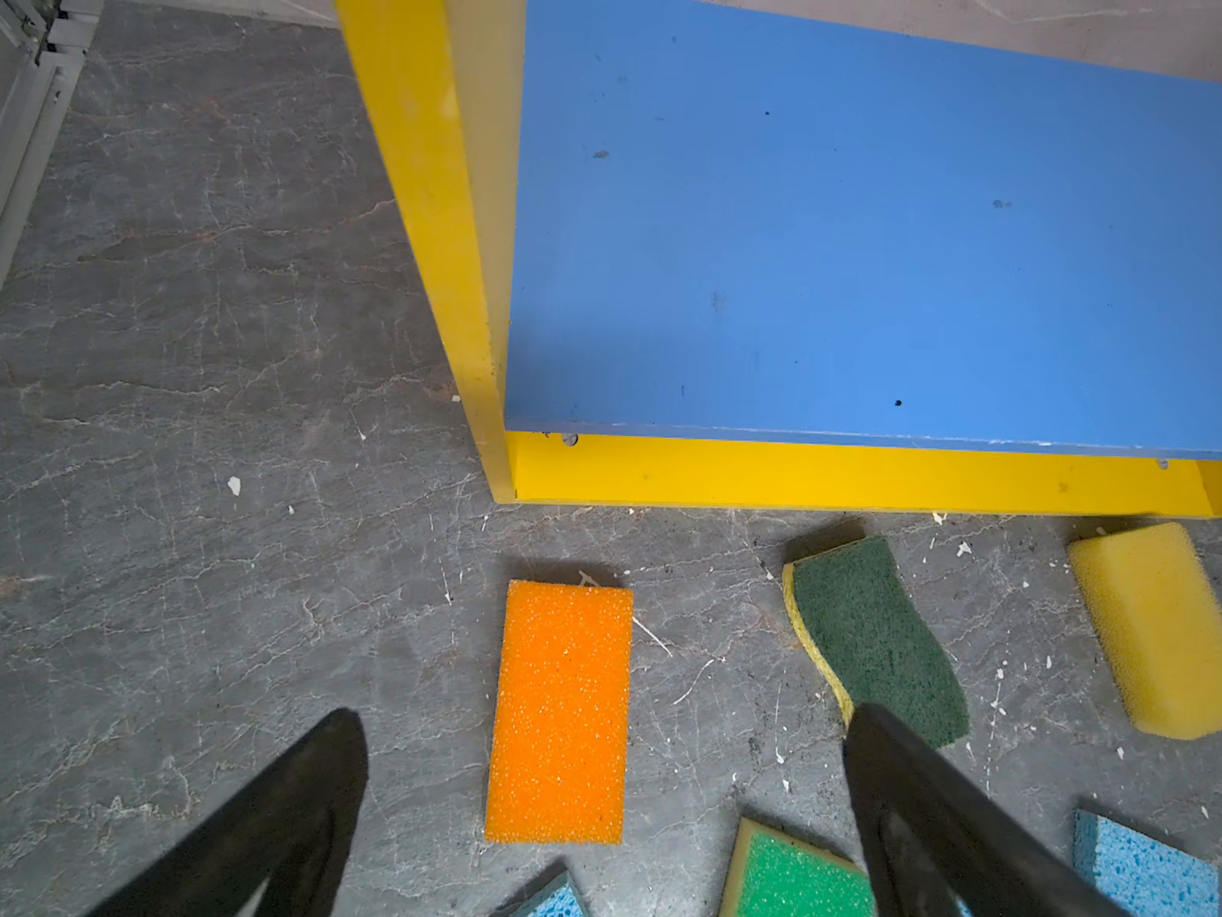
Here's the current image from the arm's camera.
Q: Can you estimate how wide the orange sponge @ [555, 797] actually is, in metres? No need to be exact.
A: 0.07 metres
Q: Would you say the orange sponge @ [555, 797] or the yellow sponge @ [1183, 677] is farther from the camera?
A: the yellow sponge
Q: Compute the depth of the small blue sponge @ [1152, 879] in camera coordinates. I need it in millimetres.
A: 291 millimetres
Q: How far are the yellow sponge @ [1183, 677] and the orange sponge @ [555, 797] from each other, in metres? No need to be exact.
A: 0.38 metres
